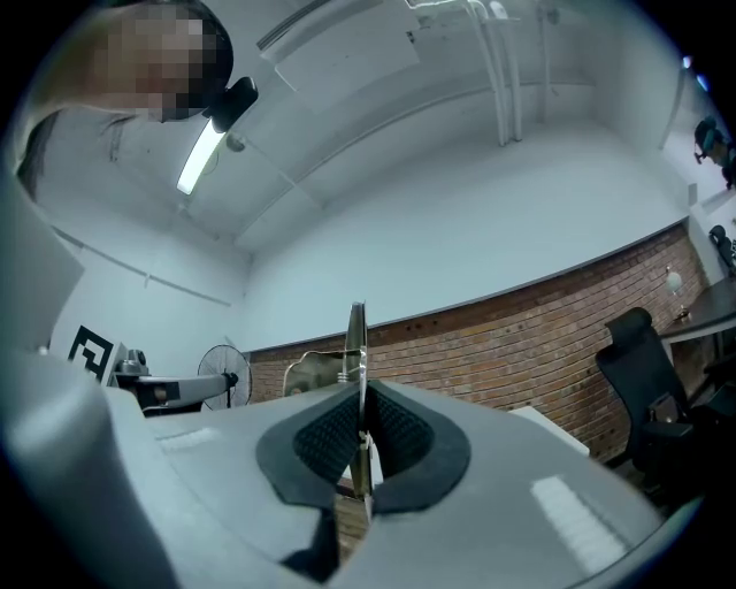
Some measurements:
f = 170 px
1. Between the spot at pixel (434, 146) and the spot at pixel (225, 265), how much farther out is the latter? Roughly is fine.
approximately 81 centimeters
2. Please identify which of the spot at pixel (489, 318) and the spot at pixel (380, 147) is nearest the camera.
the spot at pixel (489, 318)
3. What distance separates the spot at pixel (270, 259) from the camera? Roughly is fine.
approximately 250 centimeters
